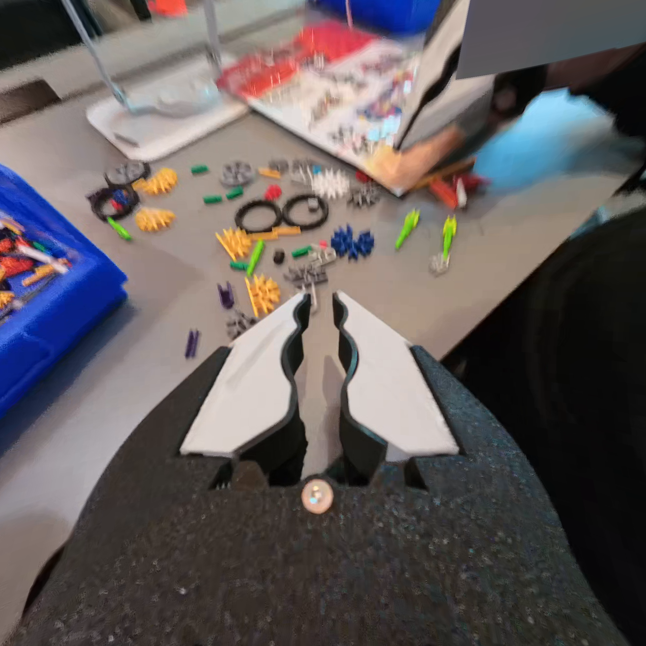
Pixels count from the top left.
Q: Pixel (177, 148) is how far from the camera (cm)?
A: 31.3 centimeters
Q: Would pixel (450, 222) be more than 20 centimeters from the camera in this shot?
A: Yes
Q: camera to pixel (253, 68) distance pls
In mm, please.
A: 380 millimeters
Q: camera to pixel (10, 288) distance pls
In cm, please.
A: 23.3 centimeters
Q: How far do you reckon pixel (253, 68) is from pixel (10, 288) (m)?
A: 0.398 meters
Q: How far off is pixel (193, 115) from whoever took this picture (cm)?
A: 34.2 centimeters
